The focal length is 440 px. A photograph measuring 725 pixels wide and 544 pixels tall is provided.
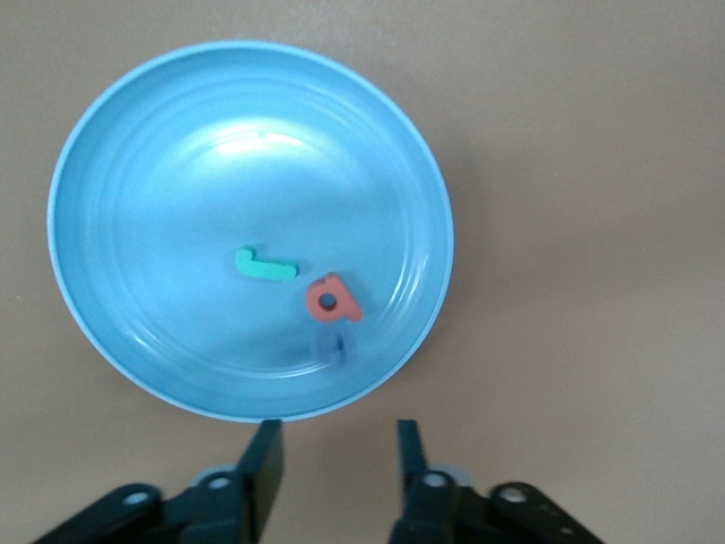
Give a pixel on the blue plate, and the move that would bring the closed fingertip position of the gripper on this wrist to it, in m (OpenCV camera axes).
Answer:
(137,170), offset (-0.105, -0.116, 0.056)

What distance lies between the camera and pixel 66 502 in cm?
28.6

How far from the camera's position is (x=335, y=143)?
0.227 m

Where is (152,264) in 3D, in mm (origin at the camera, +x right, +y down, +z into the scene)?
(-115, -7, 236)

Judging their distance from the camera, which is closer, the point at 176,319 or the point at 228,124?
the point at 228,124

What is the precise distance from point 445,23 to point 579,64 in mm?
76

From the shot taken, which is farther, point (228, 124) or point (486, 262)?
point (486, 262)

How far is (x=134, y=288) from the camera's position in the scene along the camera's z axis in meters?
0.236

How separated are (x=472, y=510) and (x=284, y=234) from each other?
0.169 metres

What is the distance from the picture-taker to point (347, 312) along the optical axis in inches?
9.82

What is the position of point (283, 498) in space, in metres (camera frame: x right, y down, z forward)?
(-0.057, 0.154, 0.304)

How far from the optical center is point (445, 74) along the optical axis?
0.227 metres

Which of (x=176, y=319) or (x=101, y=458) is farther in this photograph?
(x=101, y=458)

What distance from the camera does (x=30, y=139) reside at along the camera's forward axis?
216mm

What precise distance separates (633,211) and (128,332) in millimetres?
300

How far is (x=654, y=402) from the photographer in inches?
12.37

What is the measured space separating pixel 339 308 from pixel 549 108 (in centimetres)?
16.0

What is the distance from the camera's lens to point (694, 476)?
0.343 meters
